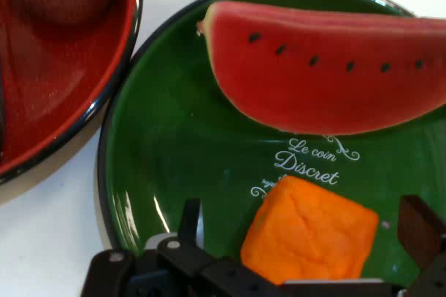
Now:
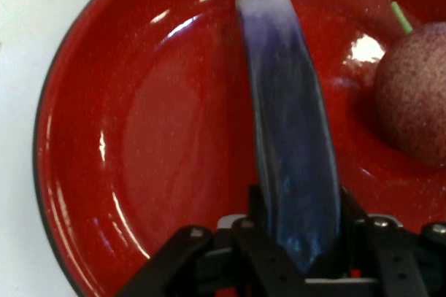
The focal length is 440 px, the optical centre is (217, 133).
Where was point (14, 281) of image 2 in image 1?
out of view
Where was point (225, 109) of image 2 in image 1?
out of view
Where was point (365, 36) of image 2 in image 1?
out of view
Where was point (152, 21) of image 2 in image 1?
out of view
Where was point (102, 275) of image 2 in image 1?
out of view
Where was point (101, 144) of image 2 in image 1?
out of view
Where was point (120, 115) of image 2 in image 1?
out of view
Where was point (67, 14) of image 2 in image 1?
out of view
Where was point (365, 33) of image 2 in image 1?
out of view
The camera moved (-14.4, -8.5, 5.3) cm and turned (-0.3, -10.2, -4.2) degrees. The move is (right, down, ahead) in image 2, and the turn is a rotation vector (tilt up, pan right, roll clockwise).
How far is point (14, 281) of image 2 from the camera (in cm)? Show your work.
Match in image 1: out of view, so can't triangulate
Depth by eye ≈ 23.5 cm
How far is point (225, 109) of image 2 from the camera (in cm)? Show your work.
Match in image 1: out of view, so can't triangulate
Depth by eye ≈ 25.1 cm
